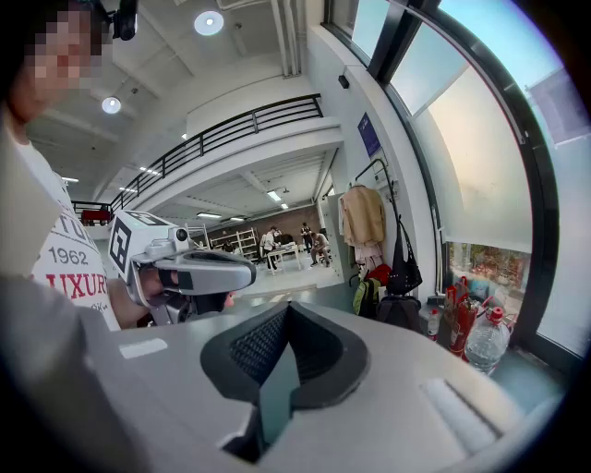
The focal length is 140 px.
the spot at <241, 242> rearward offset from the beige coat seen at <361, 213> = 15.9 feet.
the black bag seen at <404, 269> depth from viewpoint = 3.1 feet.
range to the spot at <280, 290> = 10.4 feet.
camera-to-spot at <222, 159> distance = 7.7 feet.
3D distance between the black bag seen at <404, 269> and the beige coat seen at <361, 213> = 2.9 feet.
